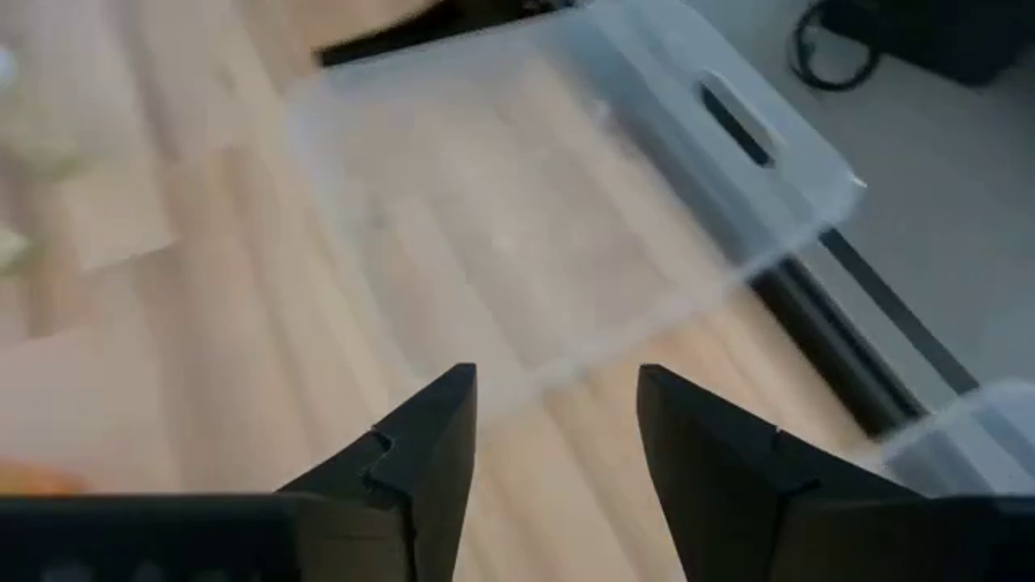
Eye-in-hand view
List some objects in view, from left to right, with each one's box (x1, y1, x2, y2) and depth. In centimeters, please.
1. translucent plastic tray: [291, 0, 862, 415]; 28.4 cm
2. black cable: [789, 0, 883, 92]; 171.5 cm

